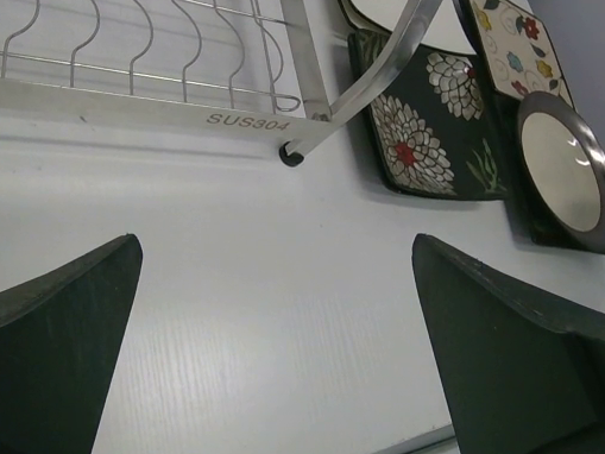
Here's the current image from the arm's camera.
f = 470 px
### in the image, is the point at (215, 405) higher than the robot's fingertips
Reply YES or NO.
NO.

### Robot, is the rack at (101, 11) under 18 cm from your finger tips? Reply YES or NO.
NO.

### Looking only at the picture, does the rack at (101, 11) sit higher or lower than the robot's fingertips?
Higher.

